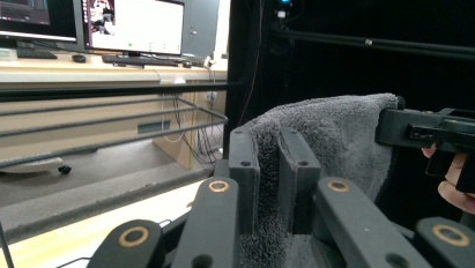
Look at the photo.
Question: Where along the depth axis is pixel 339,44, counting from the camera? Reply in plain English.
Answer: It's roughly 4 ft from the lens.

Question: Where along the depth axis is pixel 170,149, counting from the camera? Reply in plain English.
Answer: Approximately 7 ft.

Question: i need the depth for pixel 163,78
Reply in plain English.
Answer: 5 ft, roughly.

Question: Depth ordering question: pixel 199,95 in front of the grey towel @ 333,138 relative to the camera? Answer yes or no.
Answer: no

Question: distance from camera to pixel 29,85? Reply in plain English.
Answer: About 4 ft from the camera.

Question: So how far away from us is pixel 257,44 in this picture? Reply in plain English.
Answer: 5 ft.

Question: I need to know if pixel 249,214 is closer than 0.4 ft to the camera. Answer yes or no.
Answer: yes

